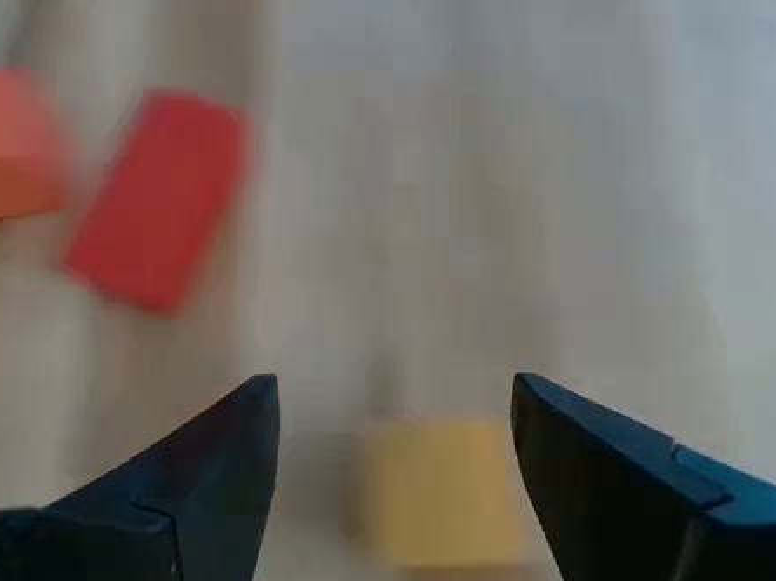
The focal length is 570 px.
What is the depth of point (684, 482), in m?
0.064
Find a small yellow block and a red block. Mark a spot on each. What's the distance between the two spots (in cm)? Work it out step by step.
Small yellow block: at (444, 519), depth ≈ 14.1 cm
Red block: at (147, 230), depth ≈ 15.0 cm
Gap in the image plane ≈ 10.7 cm
Depth gap = 15.0 − 14.1 = 0.9 cm
Straight-line distance = √(gap in the image plane² + depth gap²) = √(10.7² + 0.9²) = 10.7 cm
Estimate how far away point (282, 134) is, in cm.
17.6
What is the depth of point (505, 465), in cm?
14.7
